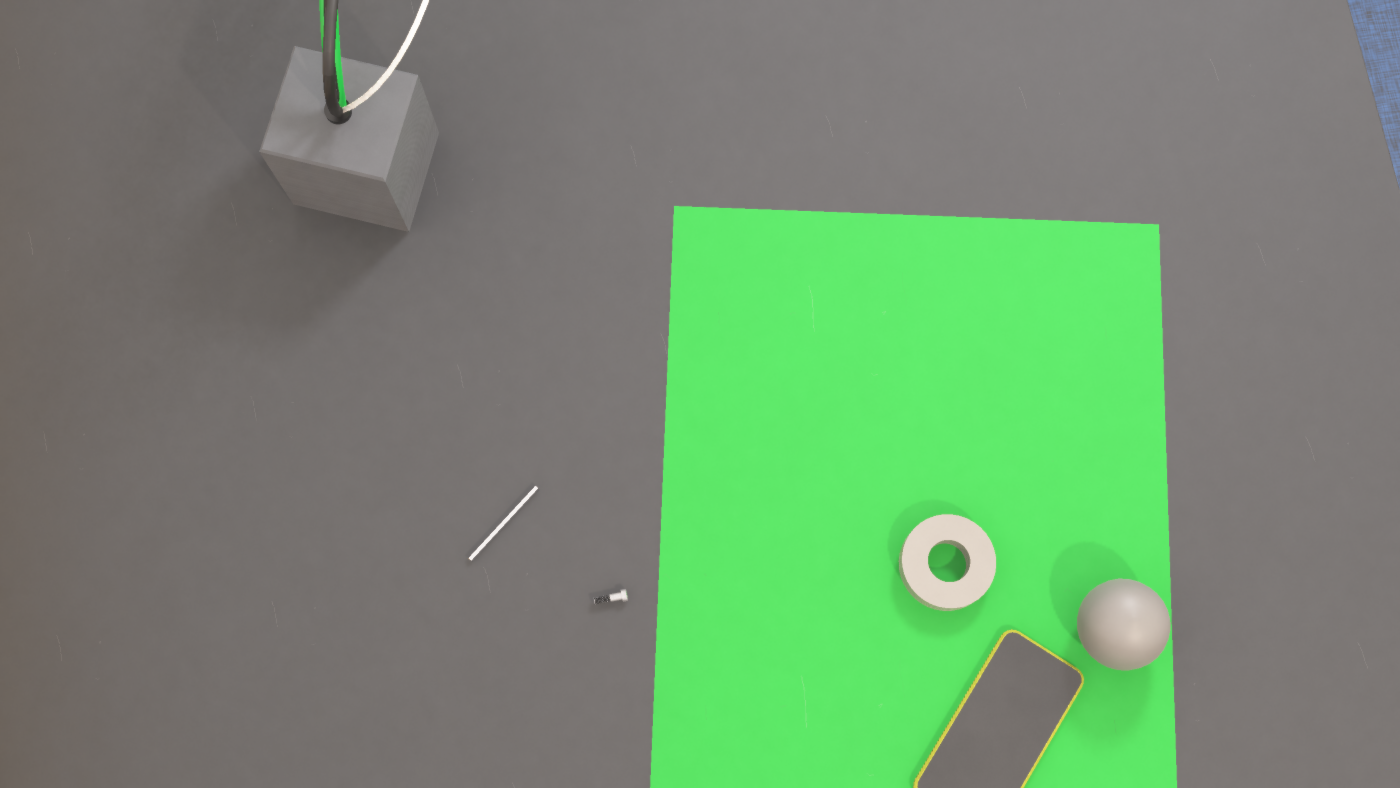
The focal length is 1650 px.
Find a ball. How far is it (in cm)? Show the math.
Location: (1123, 624)
Opposite edges: (1077, 624), (1169, 624)
Size in pixels = 1169 - 1077 = 92 px
Real size ≈ 6.4 cm
Depth = focal length * real size / size in pixels = 1650 * 6.4 / 92 = 114.8 cm
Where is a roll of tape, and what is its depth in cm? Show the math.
Location: (971, 550)
Opposite edges: (913, 596), (981, 528)
Size in pixels = sqrt((981 - 913)^2 + (596 - 528)^2) = 96 px
Real size ≈ 7.3 cm
Depth = focal length * real size / size in pixels = 1650 * 7.3 / 96 = 125.5 cm
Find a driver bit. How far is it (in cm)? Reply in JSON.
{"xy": [503, 523], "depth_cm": 125.4}
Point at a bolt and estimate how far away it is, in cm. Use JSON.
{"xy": [612, 597], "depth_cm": 123.9}
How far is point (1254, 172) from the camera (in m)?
1.334
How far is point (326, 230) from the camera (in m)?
1.311
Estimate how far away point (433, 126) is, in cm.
130.6
